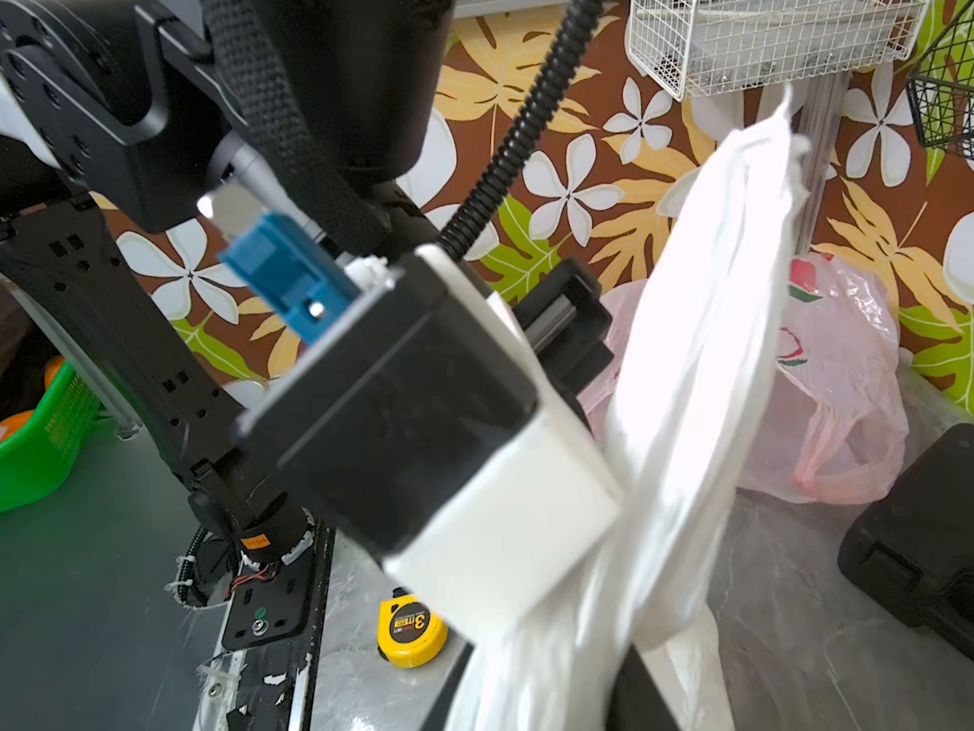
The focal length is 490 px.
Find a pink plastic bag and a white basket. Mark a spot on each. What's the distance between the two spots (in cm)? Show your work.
Pink plastic bag: pixel (830, 437), depth ≈ 33.5 cm
White basket: pixel (738, 16), depth ≈ 46.1 cm
Difference in the image plane ≈ 35.7 cm
Depth difference = 46.1 - 33.5 = 12.6 cm
Total distance = √(difference in the image plane² + depth difference²) = √(35.7² + 12.6²) = 37.9 cm
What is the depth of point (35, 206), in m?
0.32
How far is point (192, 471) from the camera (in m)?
0.40
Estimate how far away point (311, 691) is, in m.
0.42
